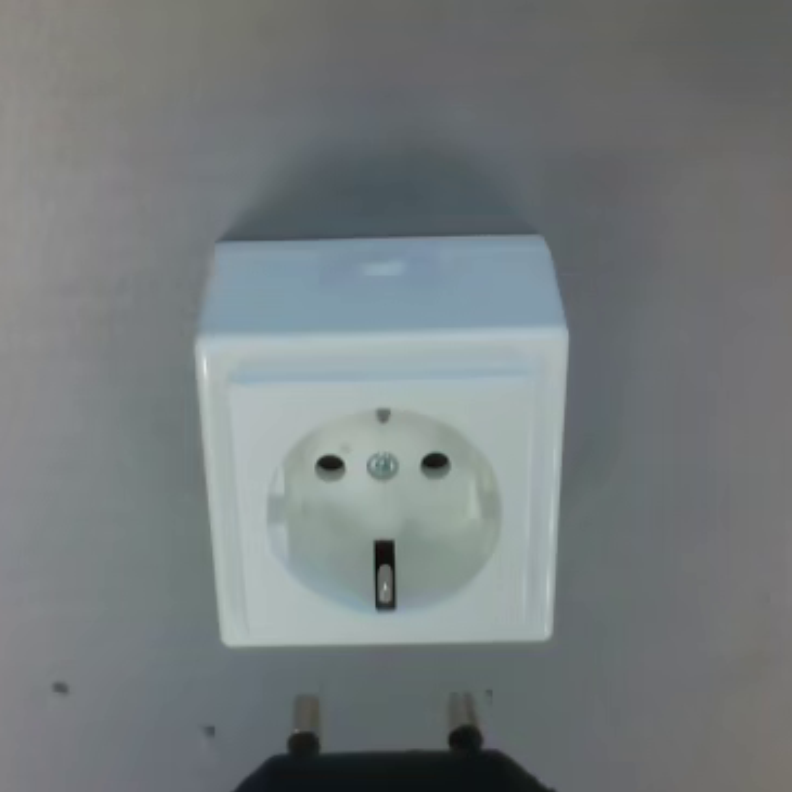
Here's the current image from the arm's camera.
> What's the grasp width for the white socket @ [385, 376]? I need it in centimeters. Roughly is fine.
6cm
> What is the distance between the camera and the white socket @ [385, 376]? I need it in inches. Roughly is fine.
8in
